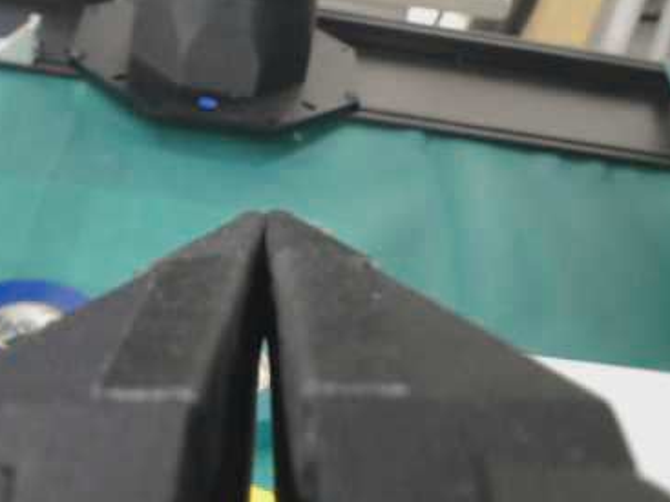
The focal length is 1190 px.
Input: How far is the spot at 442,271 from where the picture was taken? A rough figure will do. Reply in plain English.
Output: It's roughly 27 in from the lens.
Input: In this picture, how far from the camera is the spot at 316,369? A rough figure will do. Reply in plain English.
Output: Close to 3 in.
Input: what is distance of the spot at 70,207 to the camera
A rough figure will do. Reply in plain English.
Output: That's 26 in.
